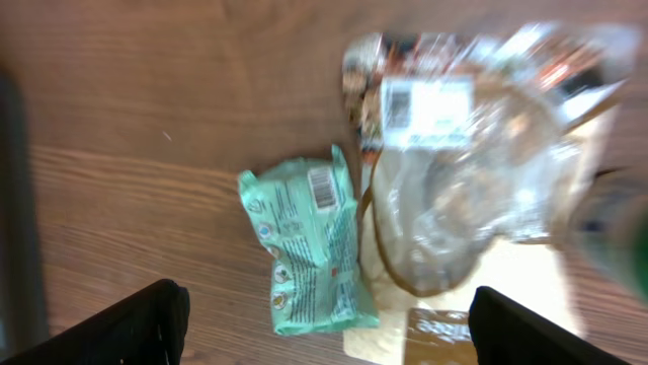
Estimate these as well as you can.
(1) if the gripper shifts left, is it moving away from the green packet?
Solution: No
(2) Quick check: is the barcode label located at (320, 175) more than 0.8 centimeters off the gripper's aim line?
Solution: Yes
